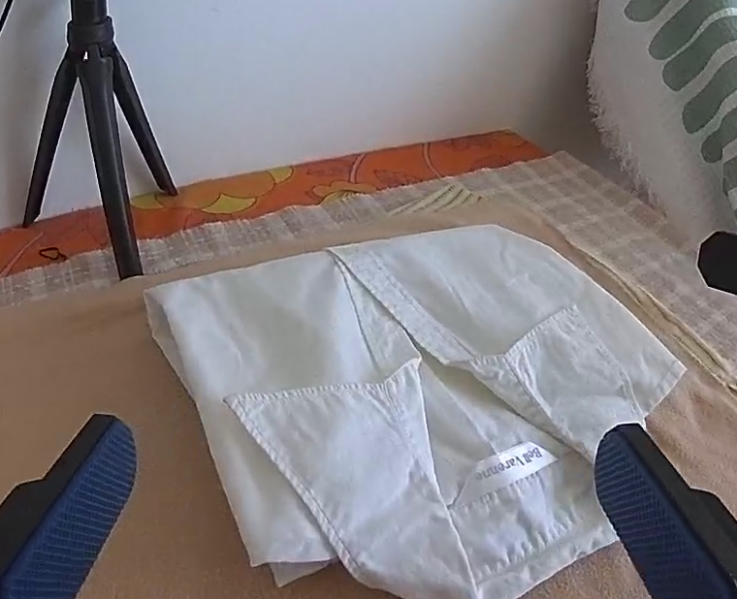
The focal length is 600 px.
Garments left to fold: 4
Depth to the folded white shirt near (410, 365), please. Report lengths in cm. Looks like 29.9 cm.
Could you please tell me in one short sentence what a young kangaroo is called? A young kangaroo is called a joey.
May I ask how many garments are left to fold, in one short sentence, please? There are 4 garments left to fold.
Hey, which is nearer the camera, the surface at (9, 145) or the surface at (533, 437)? The surface at (533, 437).
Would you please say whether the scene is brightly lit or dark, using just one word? Bright
Where along the depth axis is the surface at (593, 314), counting from the camera? Report lengths in cm. Estimated at 35.2 cm.
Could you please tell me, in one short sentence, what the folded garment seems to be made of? It seems to be made of woven fabric, possibly cotton.
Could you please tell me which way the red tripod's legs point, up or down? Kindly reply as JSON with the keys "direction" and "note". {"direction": "down", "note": "The tripod is black, not red."}
